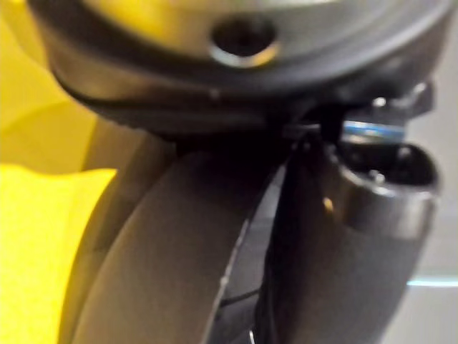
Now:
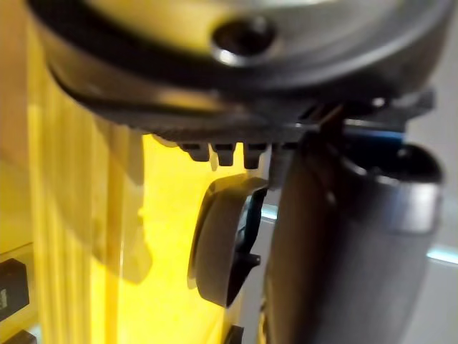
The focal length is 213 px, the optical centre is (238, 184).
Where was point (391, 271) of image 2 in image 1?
moved
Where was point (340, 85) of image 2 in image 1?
on the gripper
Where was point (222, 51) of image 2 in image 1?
moved
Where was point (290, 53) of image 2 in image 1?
moved
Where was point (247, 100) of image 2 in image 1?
on the gripper
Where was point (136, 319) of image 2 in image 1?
out of view
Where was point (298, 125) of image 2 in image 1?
on the gripper
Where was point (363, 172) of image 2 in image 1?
on the gripper
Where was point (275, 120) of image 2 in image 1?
on the gripper
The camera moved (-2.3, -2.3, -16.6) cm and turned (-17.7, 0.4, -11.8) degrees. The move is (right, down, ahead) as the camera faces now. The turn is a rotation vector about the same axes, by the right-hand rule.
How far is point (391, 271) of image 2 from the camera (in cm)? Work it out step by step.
In image 1: it moved, so can't triangulate
Depth by eye: about 4.3 cm
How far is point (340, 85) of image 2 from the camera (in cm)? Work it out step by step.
In image 1: it moves with the camera, so can't triangulate
Depth by eye: about 4.6 cm
